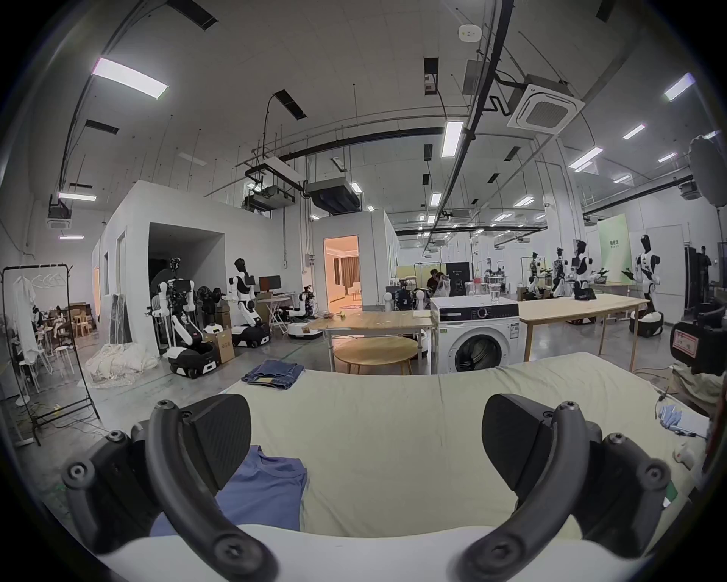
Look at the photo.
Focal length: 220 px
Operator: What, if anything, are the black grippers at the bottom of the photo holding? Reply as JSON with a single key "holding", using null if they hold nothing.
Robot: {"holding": null}
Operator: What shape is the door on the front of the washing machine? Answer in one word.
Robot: Round
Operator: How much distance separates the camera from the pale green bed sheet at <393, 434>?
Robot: Its depth is about 0.58 metres.
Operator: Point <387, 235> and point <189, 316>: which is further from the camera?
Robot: Point <387, 235> is further away.
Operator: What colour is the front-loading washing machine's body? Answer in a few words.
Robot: Mostly white
